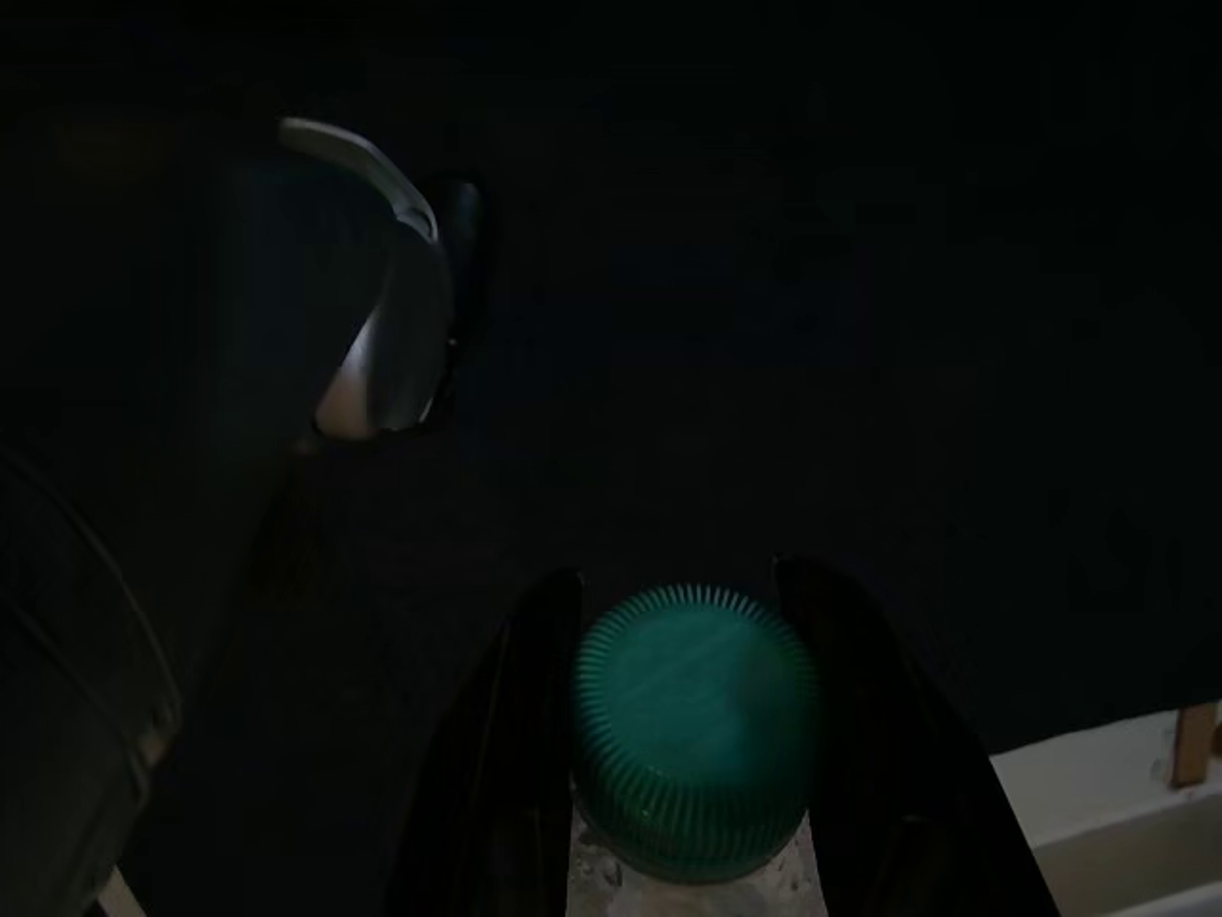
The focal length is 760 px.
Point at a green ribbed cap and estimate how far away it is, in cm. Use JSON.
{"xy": [694, 682], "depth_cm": 8.1}
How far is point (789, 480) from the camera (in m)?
0.608
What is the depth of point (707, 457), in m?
0.594
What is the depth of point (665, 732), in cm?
7.8
